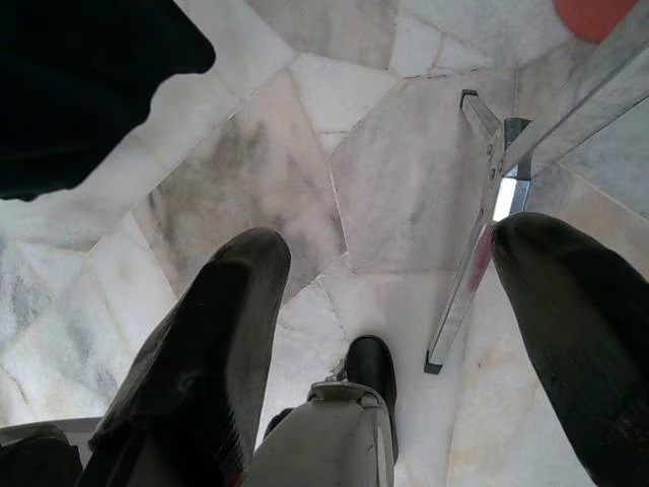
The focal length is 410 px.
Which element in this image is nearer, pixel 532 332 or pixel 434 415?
pixel 532 332

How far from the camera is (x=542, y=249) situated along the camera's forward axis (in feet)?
0.269

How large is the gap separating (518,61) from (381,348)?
0.477m

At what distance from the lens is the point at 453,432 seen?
1.957ft

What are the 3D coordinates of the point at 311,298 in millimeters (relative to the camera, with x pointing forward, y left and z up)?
(641, 23, -96)

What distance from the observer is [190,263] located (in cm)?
67.8

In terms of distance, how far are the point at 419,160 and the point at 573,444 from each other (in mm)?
584

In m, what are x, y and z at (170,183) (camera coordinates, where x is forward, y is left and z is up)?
(0.695, 0.266, 0.093)

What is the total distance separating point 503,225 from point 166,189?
67.8 centimetres

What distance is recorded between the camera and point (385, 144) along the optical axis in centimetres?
63.7

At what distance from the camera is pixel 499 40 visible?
24.43 inches

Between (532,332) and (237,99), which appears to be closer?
(532,332)

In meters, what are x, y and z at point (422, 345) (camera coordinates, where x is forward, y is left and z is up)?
(0.608, -0.142, -0.160)

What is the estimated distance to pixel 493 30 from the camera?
0.623 m

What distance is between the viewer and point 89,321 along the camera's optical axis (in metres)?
0.702

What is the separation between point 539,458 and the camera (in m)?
0.577

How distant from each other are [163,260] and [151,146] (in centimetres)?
19.9

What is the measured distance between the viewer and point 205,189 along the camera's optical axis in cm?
68.4

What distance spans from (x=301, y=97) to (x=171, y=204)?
0.281 m

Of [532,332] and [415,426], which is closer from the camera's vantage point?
[532,332]

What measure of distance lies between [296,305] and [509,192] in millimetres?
420
